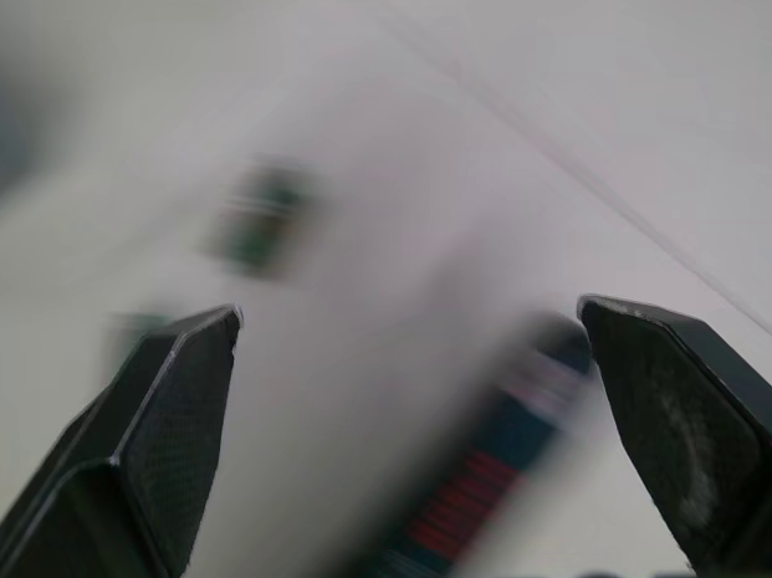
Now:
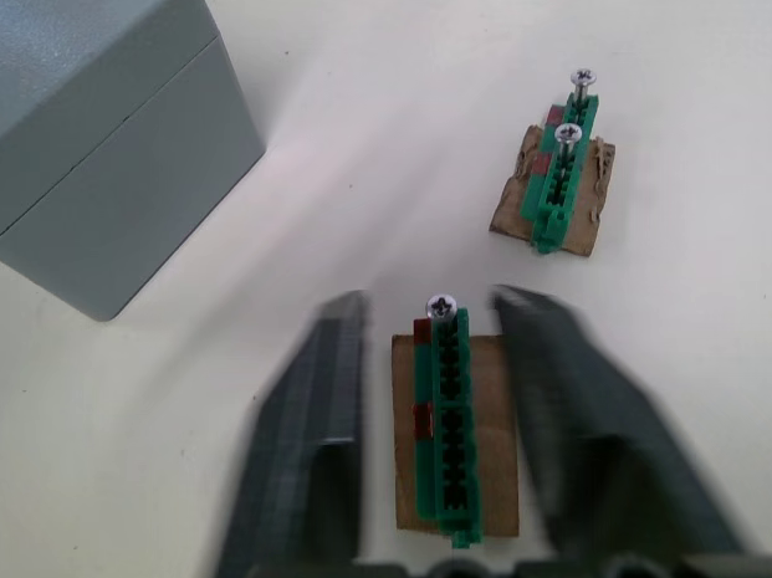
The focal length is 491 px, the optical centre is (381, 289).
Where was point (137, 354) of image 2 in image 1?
out of view
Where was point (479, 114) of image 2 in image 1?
[244, 154]
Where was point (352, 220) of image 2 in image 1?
[130, 227]
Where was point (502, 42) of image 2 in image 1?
[282, 90]
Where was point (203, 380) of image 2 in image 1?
[1, 334]
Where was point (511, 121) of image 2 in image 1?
[266, 164]
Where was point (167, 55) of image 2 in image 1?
out of view
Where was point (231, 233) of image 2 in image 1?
[36, 223]
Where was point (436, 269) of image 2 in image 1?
[182, 274]
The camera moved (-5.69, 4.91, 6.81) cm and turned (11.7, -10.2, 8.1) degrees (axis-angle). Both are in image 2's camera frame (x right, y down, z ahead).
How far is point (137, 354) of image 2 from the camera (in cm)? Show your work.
In image 1: out of view, so can't triangulate
Estimated depth: about 13.0 cm
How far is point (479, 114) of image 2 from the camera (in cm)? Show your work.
In image 1: (244, 154)
Lens distortion: small
With the camera's turn undone = (244, 154) rotated by (-11.7, 10.2, -8.1) degrees = (328, 273)
Disparity in y = 273 - 114 = 159 px
Pixels from centre = 273 - 289 = -16 px
Depth = (focal length * move down - pixels from centre * move ahead) / disparity = (491 * 4.91 - (-16) * 6.81) / 159 = (2410.81 - (-108.96)) / 159 = 2519.77 / 159 = 15.8 cm
